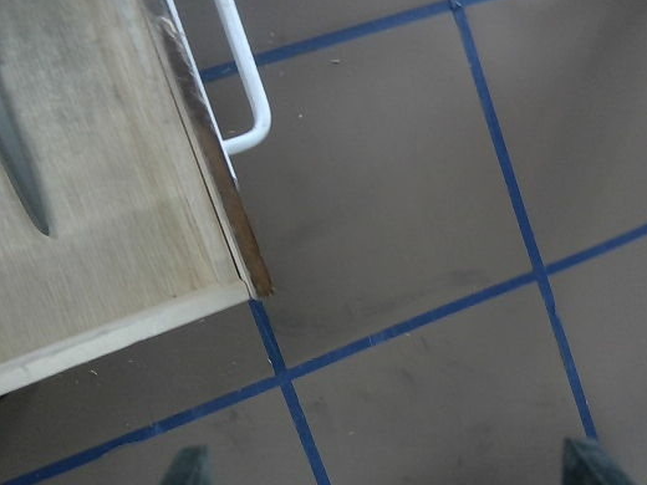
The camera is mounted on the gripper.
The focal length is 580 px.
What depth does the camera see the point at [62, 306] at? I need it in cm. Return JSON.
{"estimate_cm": 31.7}
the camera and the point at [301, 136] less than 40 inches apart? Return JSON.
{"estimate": true}
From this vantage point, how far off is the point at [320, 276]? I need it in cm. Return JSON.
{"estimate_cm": 46.7}
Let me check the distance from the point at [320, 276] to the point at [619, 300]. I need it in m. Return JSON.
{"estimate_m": 0.274}
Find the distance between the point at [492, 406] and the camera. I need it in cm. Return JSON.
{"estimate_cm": 49.6}
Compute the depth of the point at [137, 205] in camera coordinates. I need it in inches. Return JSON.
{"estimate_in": 12.7}
